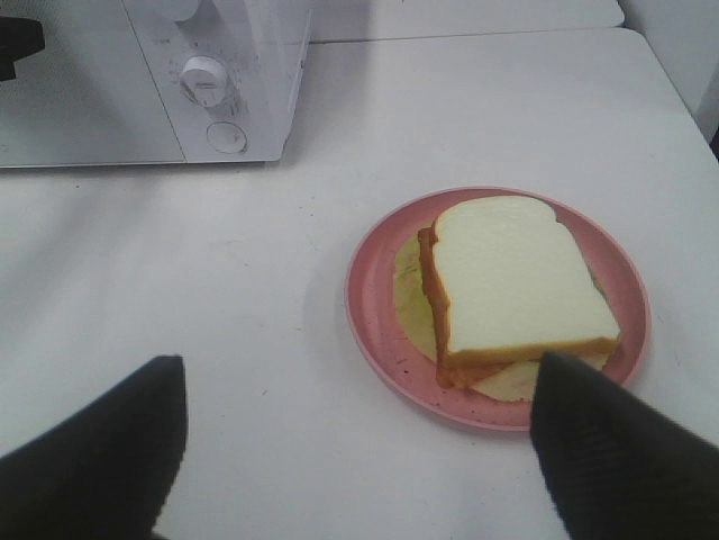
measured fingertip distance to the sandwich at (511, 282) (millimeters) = 274
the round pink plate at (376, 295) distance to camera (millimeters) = 430
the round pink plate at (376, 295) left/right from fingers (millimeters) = 19 right
